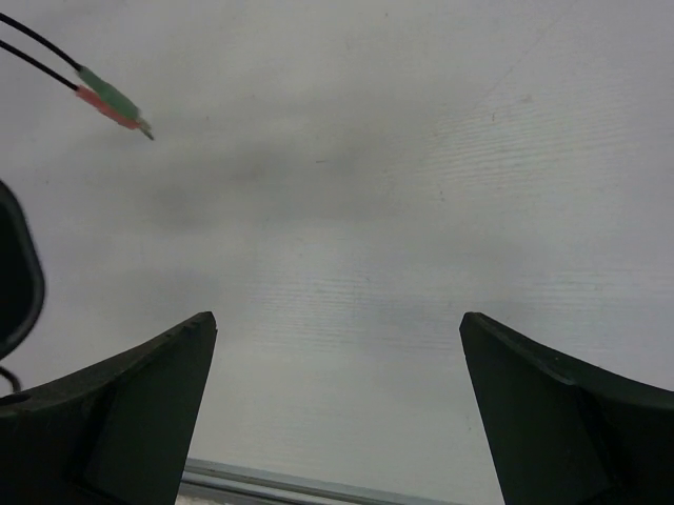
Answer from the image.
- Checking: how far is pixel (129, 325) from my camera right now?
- 41.4 centimetres
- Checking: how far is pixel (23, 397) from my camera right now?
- 7.6 centimetres
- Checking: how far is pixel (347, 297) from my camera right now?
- 33.0 centimetres
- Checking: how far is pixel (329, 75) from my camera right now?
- 31.4 centimetres
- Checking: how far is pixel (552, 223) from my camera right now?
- 27.3 centimetres
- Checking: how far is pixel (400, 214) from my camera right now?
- 30.7 centimetres
